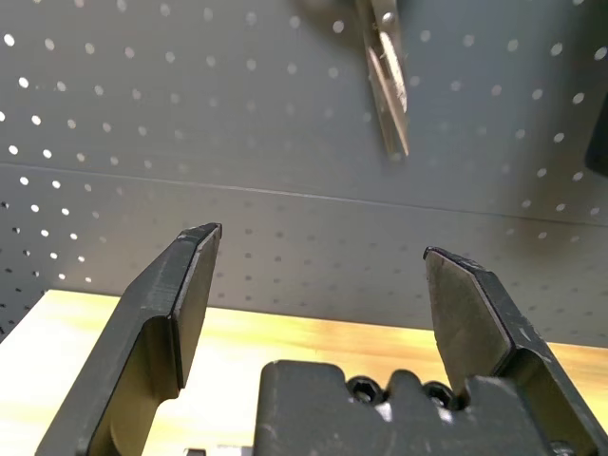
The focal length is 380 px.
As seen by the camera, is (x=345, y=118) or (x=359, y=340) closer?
(x=345, y=118)

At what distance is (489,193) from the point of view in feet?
0.82

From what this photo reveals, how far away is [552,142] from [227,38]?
0.21m

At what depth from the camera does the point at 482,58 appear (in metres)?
0.20

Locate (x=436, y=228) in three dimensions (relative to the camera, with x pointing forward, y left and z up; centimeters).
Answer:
(26.9, -9.9, 0.2)

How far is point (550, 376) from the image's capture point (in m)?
0.07

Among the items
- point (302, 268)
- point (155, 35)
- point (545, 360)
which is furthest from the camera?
point (302, 268)

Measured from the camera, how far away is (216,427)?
0.817 feet

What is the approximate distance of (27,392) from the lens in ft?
0.90

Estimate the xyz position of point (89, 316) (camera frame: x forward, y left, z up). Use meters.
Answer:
(0.328, 0.186, -0.075)

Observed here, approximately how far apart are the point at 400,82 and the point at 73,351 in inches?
12.38

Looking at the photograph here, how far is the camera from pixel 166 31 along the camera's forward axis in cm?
20.7

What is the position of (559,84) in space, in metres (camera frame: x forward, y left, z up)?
(0.209, -0.148, 0.085)

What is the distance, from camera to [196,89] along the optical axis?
224 mm

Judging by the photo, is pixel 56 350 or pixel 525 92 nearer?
pixel 525 92

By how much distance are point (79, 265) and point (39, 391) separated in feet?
0.33

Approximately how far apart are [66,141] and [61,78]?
0.140 feet

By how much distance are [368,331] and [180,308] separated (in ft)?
0.83

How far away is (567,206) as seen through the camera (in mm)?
253

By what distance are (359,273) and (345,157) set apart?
102 millimetres

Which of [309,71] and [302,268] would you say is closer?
[309,71]

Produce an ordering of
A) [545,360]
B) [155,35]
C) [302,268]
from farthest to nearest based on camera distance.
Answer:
1. [302,268]
2. [155,35]
3. [545,360]

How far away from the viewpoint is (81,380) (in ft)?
0.21
